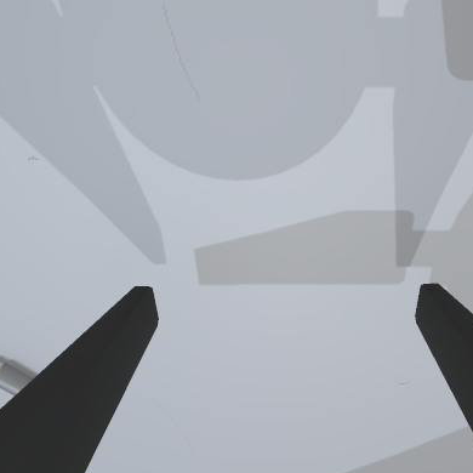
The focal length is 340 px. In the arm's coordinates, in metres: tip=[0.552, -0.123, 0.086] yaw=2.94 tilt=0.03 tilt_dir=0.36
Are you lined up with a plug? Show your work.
Plug: pixel (1, 376)
Going straight down, the gripper lands at: (287, 269)
Error right in the image ≈ -0.121 m
Error up in the image ≈ -0.048 m
Image right, in the arm's axes = (cos(yaw), sin(yaw)) = (cos(2.94), sin(2.94)) = (-0.980, 0.200)
Image up, in the arm's axes = (-sin(yaw), cos(yaw)) = (-0.200, -0.980)
Move = error right × image right + error up × image up = -0.121 × (-0.980, 0.200) + (-0.048) × (-0.200, -0.980) = (0.128, 0.023) m
Target = tip + move = (0.552, -0.123) + (0.128, 0.023) = (0.680, -0.100) m
Distance to move = √(0.128² + 0.023²) = 0.130 m
Lined up (within 0.02 m)? 0.130 ≥ 0.02, so no
